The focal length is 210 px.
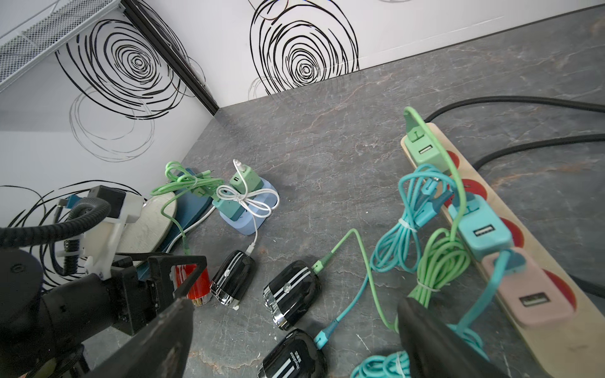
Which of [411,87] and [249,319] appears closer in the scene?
[249,319]

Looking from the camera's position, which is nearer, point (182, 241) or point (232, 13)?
point (182, 241)

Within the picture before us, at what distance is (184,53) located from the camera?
2.386 ft

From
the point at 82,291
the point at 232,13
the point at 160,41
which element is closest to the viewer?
the point at 82,291

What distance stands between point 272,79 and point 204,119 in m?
0.335

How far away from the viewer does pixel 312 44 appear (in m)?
0.541

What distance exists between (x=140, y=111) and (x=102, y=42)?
17.8cm

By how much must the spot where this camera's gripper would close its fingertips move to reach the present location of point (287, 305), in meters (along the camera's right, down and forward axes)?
(-0.010, 0.075, 0.148)

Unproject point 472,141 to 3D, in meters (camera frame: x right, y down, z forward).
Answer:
(0.234, -0.057, 0.280)

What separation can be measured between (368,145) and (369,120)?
5.8 centimetres

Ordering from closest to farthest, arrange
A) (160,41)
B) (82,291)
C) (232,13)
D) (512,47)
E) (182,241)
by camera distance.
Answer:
1. (82,291)
2. (512,47)
3. (182,241)
4. (232,13)
5. (160,41)

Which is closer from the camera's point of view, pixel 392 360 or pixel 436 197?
pixel 392 360

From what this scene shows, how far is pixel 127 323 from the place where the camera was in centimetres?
21.8

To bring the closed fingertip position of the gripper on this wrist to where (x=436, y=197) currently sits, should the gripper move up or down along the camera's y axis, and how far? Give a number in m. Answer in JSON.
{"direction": "up", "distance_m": 0.041}

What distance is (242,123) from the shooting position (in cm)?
63.8

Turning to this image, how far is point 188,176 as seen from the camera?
0.290 m

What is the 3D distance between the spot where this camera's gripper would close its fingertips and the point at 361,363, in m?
0.160

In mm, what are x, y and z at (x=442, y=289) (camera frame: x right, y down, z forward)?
(148, 95, 213)

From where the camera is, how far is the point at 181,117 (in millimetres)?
762

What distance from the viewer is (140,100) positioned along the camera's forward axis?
0.660 meters

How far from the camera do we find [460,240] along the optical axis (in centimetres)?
18.3

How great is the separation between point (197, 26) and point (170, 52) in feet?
0.475

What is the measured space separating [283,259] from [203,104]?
2.386 ft

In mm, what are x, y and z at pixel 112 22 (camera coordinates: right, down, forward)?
(-519, -437, 599)

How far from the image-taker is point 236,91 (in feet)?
2.500

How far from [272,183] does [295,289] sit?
0.709 feet

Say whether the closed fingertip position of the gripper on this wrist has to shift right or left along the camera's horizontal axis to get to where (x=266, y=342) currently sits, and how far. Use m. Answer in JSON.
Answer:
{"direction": "left", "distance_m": 0.037}
